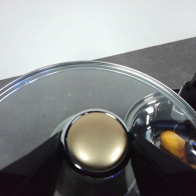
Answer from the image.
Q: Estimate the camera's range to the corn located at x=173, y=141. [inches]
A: Approx. 7.3 in
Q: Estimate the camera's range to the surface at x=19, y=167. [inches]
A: Approx. 3.2 in
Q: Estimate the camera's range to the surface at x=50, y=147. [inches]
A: Approx. 4.0 in
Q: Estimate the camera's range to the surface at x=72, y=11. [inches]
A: Approx. 28.2 in
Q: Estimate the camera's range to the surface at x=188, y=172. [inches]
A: Approx. 2.5 in
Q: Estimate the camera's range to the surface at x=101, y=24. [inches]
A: Approx. 30.2 in
